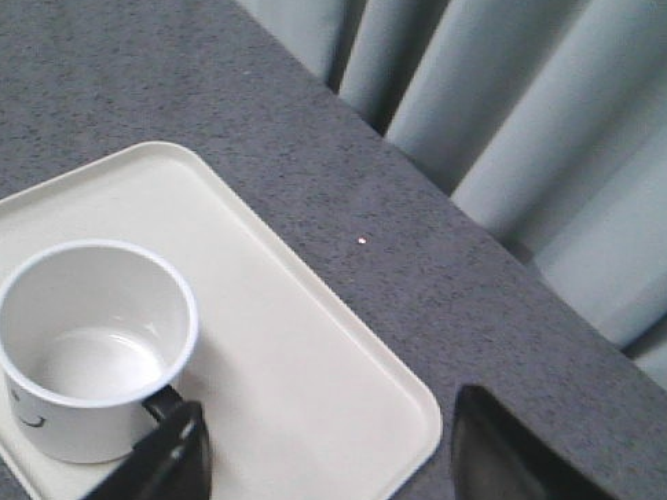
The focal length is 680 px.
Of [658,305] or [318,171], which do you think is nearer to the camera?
[658,305]

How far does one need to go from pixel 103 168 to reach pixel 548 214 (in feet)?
1.149

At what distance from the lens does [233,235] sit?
0.486 m

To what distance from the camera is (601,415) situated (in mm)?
482

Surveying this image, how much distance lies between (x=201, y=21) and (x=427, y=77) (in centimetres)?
22.3

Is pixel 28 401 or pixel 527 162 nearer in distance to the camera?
pixel 28 401

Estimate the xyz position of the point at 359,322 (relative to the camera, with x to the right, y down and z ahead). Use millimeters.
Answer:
(18, 49, 456)

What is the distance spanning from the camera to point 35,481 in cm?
35.1

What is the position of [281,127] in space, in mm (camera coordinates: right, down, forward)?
(-44, -104, 572)

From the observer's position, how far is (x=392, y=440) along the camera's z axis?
423 mm

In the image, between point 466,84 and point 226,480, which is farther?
point 466,84

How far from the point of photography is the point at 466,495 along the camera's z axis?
4.24 inches

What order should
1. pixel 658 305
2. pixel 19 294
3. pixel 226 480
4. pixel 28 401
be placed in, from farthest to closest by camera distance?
pixel 658 305 > pixel 226 480 > pixel 19 294 > pixel 28 401

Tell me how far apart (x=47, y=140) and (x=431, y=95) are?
29.9cm

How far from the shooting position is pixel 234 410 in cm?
40.6

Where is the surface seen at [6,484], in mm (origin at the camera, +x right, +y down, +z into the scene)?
(-169, 121, 349)

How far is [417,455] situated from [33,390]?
230 millimetres

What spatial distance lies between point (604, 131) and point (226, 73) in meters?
0.312

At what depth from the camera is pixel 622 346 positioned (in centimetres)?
53.4

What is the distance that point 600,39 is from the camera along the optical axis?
1.431 ft

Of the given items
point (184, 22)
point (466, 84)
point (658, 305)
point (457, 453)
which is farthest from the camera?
point (184, 22)

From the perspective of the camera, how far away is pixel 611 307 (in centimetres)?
51.7

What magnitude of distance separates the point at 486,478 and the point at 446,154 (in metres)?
0.517
